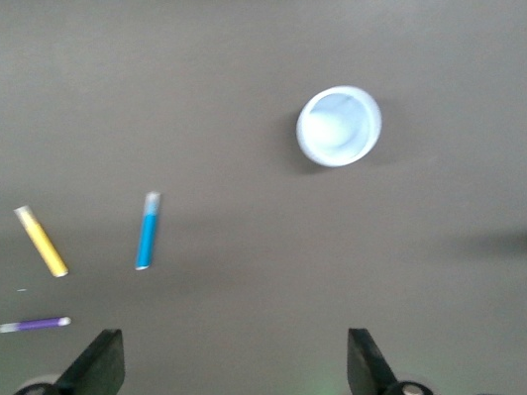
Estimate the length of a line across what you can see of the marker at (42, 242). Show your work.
Real size ~ 13.0 cm
Opposite edges: (21, 207), (62, 275)
Apparent size = sqrt((62 - 21)**2 + (275 - 207)**2) = 79 px
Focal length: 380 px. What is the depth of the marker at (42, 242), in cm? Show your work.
Distance = focal length * real size / apparent size = 380 * 13.0 / 79 = 62.5 cm
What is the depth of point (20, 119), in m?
0.58
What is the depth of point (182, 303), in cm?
65.2
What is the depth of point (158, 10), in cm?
51.9
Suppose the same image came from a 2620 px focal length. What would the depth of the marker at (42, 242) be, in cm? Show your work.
Distance = focal length * real size / apparent size = 2620 * 13.0 / 79 = 431.1 cm
